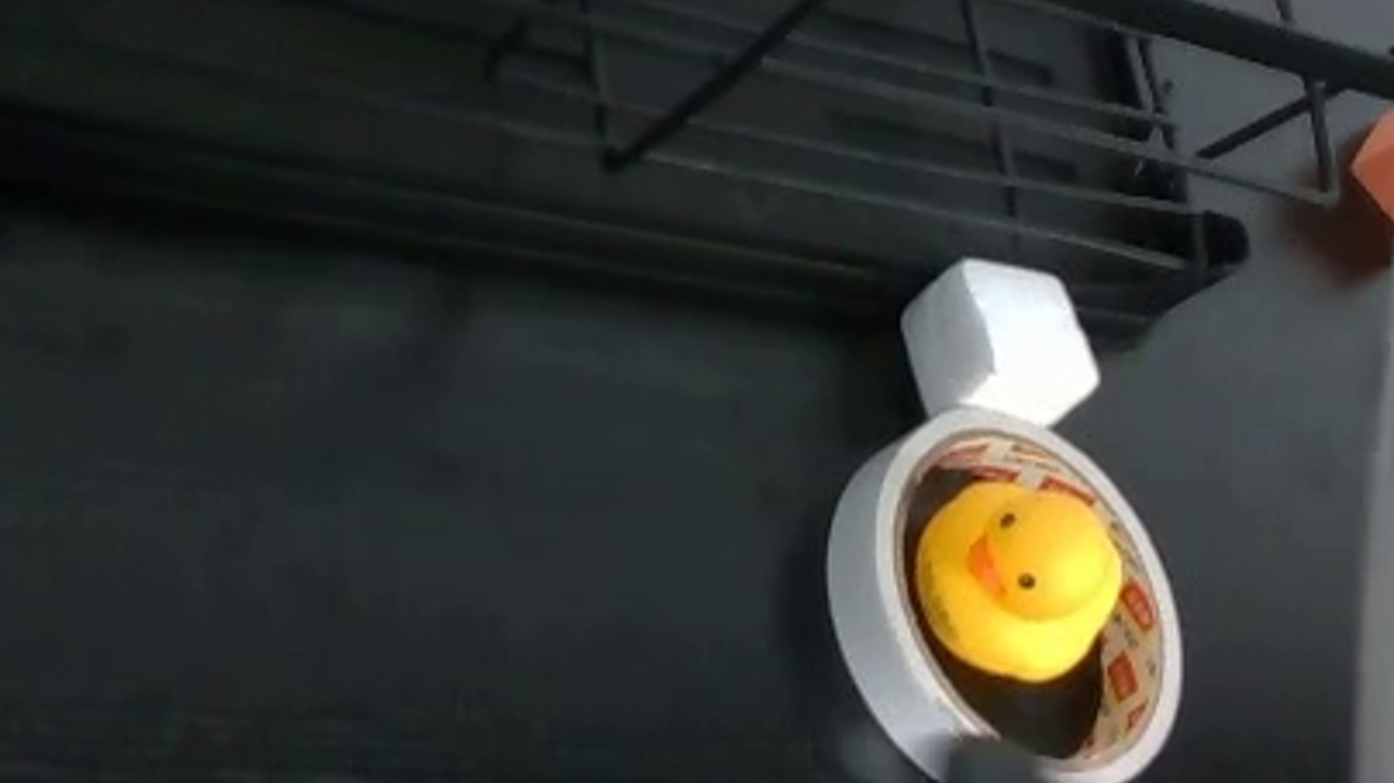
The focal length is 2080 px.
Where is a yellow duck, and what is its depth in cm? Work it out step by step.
Position in the image: (1019, 567)
Edges: (916, 556), (1113, 605)
Size in pixels = √((1113 − 916)² + (605 − 556)²) = 203 px
Real size ≈ 4.9 cm
Depth = focal length × real size ÷ size in pixels = 2080 × 4.9 ÷ 203 = 50.2 cm
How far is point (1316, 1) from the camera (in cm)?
74.4
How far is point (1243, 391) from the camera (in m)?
0.619
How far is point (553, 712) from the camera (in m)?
0.441
